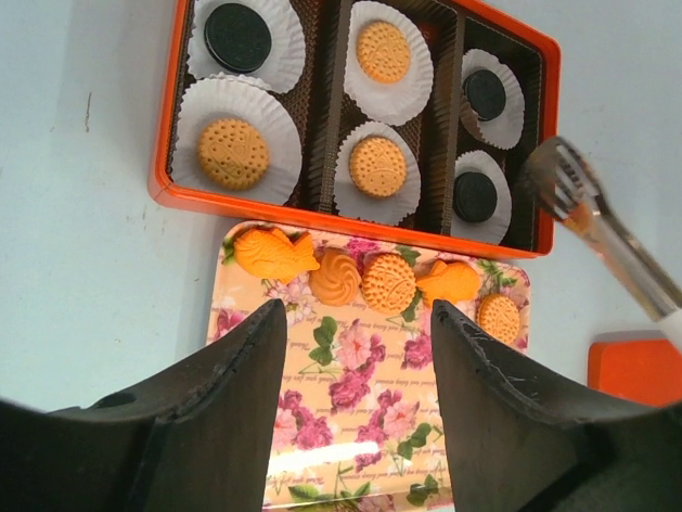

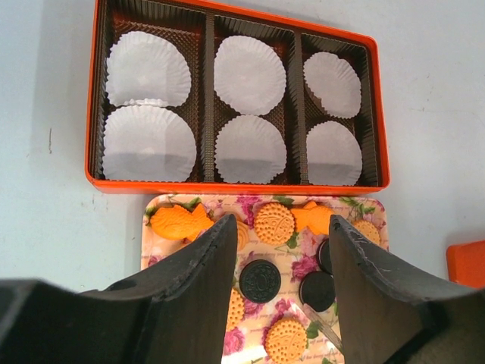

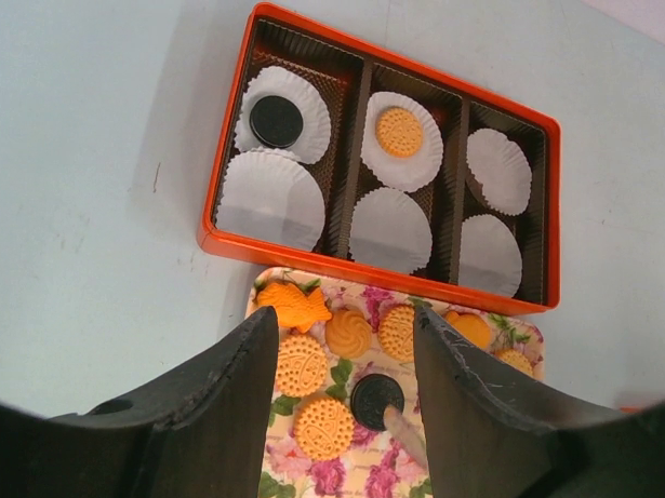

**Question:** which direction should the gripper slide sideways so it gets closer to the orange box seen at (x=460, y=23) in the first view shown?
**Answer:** right

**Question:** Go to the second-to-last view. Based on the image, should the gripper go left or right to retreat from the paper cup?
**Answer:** right

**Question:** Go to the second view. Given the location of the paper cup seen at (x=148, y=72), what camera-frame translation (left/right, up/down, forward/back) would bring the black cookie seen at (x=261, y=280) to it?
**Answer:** left by 12.3 cm, then up by 22.6 cm, then forward by 0.2 cm

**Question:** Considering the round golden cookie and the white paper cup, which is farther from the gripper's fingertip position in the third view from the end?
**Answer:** the white paper cup

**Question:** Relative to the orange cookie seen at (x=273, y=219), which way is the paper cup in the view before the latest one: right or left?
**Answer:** left

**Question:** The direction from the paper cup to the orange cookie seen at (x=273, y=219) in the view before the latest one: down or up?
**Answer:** down

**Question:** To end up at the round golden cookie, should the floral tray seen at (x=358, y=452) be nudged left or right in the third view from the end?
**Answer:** left

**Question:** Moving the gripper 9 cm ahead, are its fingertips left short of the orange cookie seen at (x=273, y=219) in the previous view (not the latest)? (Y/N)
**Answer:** Y

